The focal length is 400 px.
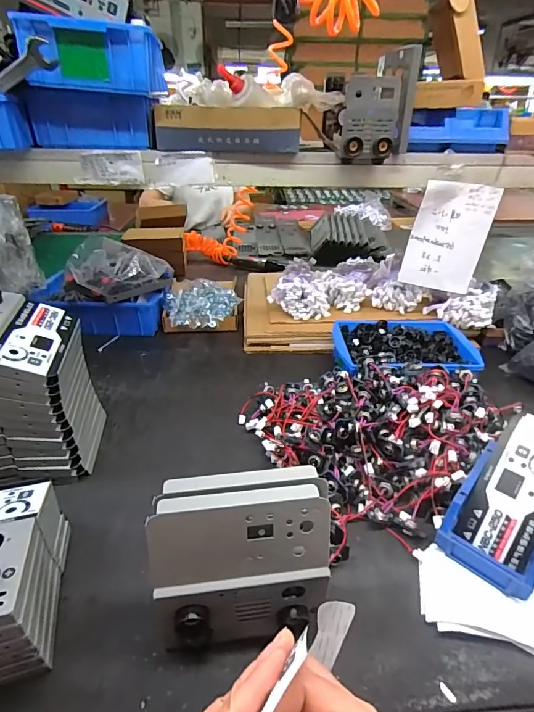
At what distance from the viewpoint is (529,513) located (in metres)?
0.450

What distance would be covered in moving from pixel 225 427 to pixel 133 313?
0.387 meters

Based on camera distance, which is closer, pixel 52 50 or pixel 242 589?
pixel 242 589

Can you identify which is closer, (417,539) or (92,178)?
(417,539)

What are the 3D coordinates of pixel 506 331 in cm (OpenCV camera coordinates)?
(52.4, -5.5, 88.1)

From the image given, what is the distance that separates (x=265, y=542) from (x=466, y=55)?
0.844 metres

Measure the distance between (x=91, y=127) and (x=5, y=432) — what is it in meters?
0.535

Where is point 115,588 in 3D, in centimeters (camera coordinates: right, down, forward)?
(-17.1, 26.2, 45.4)

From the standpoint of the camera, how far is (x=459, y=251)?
2.738 ft

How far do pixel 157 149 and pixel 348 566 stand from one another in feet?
2.405

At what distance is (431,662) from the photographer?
1.258 feet

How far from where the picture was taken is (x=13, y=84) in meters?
0.654

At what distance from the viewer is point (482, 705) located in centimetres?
36.2

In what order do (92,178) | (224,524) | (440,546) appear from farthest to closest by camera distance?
1. (92,178)
2. (440,546)
3. (224,524)

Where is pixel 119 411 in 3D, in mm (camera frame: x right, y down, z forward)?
(-256, 97, 698)

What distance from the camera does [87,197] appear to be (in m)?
2.056

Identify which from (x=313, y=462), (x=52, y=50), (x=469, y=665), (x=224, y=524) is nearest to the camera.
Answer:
(x=224, y=524)

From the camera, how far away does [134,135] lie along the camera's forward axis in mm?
718

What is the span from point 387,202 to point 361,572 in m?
2.572

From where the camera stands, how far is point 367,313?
3.111ft

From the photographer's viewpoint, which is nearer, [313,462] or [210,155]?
[313,462]

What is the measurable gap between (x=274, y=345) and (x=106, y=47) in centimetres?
58.4

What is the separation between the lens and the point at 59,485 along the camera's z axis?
54.3 centimetres
